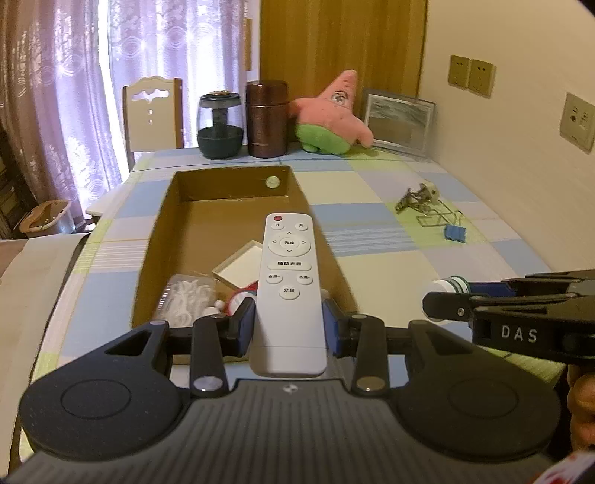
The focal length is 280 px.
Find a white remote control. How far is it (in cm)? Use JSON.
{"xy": [288, 345], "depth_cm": 13.0}
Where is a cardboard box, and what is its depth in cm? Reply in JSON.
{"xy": [214, 210], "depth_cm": 47.6}
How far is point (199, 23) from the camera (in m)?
1.111
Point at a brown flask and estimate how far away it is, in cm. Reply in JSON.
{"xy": [265, 96], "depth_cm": 60.3}
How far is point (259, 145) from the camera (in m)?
0.668
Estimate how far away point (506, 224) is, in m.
0.481
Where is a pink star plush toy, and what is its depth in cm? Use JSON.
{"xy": [327, 126], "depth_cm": 63.8}
